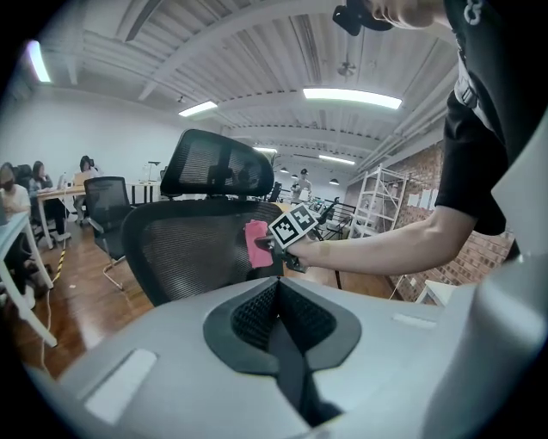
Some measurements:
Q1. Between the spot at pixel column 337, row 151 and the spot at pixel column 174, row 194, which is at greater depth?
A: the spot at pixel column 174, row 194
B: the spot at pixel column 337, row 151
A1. B

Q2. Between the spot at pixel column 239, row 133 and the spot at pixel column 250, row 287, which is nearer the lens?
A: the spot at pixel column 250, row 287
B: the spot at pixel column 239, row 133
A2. A

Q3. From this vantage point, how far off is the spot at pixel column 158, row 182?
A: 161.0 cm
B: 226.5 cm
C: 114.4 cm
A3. B

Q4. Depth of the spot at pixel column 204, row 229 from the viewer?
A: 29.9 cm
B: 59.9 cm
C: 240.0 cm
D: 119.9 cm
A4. A

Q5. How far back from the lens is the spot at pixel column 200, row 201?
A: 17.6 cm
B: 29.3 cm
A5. B

